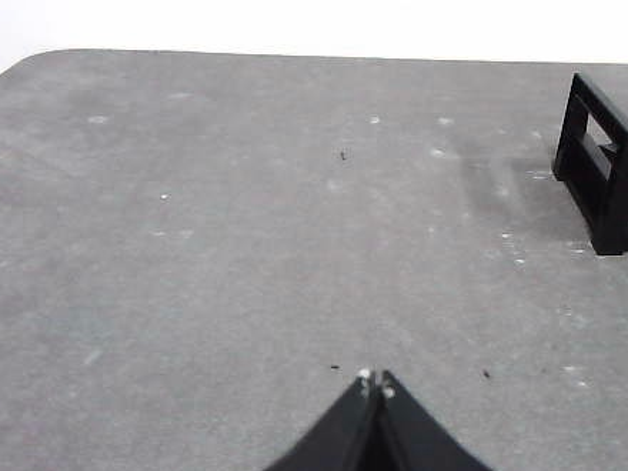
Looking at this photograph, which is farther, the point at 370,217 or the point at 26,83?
the point at 26,83

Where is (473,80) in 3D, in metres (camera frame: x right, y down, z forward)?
(0.169, -0.165, 0.685)

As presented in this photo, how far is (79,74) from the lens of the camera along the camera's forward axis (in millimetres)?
690

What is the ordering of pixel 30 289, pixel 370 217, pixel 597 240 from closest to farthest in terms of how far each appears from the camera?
pixel 30 289
pixel 597 240
pixel 370 217

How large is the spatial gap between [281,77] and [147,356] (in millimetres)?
436

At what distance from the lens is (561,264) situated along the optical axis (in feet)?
1.25

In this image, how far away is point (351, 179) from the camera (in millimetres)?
482

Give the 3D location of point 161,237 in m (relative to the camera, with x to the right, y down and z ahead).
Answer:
(-0.093, 0.002, 0.411)

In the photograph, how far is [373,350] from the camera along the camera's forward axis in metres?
0.32

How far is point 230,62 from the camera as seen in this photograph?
0.73 meters

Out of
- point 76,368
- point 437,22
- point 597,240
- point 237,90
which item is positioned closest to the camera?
point 76,368

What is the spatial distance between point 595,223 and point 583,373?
0.14 m

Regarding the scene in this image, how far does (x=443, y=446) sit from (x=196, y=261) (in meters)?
0.31

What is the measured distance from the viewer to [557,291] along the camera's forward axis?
1.173ft

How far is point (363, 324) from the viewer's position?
33.5 cm

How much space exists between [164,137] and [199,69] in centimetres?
18.8

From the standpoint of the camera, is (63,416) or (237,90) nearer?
(63,416)

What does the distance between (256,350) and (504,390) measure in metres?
0.12

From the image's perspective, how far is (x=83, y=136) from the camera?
54.9 cm

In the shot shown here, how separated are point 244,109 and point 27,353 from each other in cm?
34.2

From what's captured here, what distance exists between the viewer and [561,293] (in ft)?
1.17

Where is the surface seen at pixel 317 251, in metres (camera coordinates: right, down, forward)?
(0.002, 0.010, 0.396)

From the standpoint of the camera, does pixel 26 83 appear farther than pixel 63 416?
Yes
